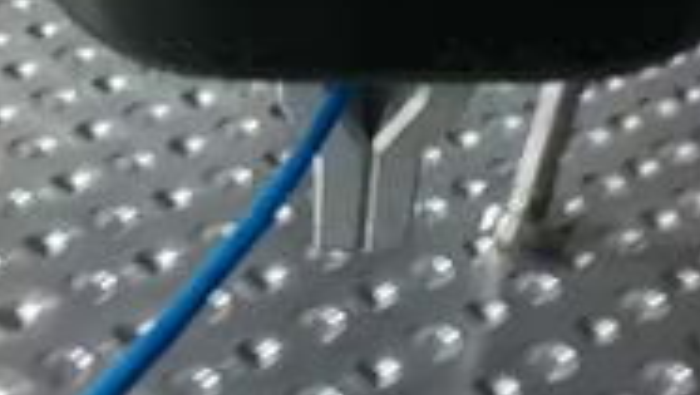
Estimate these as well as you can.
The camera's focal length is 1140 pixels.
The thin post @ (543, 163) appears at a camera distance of 22.0 cm.
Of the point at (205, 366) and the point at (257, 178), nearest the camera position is the point at (205, 366).
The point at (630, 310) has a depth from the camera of 22.0 cm.
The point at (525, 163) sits 22.2 cm from the camera.
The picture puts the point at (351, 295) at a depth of 20.5 cm.
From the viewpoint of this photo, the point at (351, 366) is 18.9 cm away.
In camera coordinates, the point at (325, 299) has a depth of 20.2 cm.
